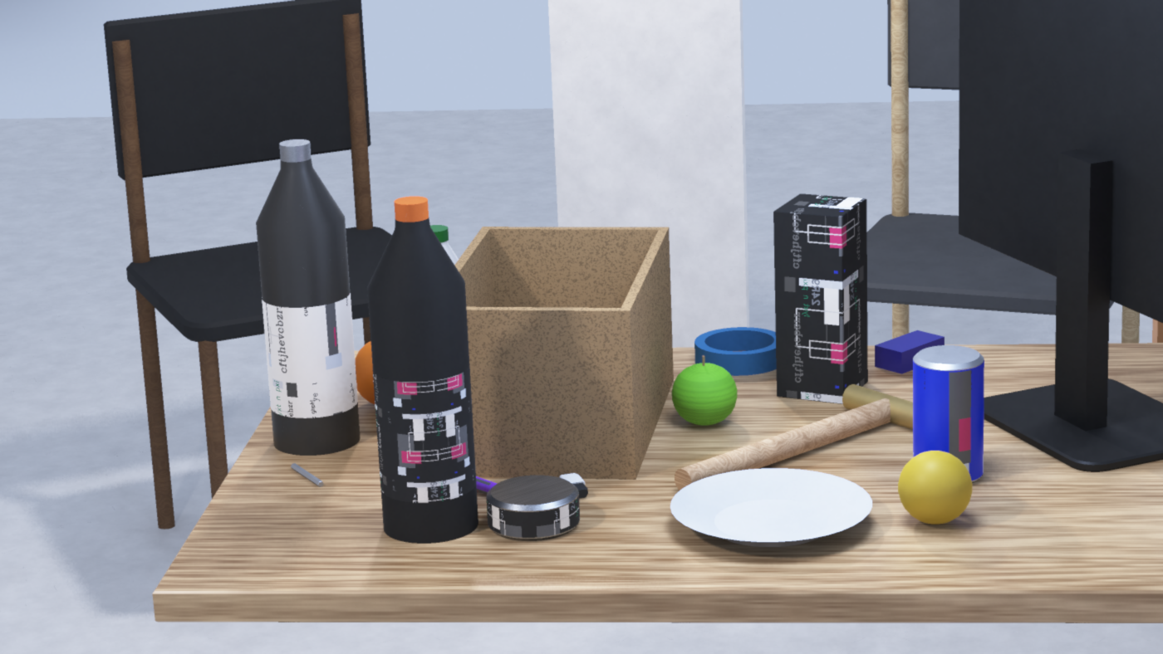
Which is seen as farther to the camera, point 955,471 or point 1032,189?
point 1032,189

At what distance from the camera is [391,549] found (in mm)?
2327

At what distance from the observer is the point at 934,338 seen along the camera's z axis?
9.117ft

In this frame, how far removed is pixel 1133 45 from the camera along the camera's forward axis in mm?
2394

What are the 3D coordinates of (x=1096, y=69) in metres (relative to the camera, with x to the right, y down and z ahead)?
(0.492, -0.246, 2.456)

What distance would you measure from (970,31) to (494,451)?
2.197 feet

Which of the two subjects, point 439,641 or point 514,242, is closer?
point 514,242

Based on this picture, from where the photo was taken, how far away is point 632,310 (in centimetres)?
244.1

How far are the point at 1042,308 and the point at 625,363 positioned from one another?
1.474m

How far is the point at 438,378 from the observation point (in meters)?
2.295

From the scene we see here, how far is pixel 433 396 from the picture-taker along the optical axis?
2298 mm

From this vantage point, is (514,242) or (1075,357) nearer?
(1075,357)

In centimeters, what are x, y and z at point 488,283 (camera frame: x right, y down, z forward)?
(-9.9, -4.6, 272.0)

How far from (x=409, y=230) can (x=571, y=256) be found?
0.464m

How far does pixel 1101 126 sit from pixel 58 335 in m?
3.290

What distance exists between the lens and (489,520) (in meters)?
2.353

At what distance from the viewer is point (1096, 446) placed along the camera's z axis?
248.2 centimetres
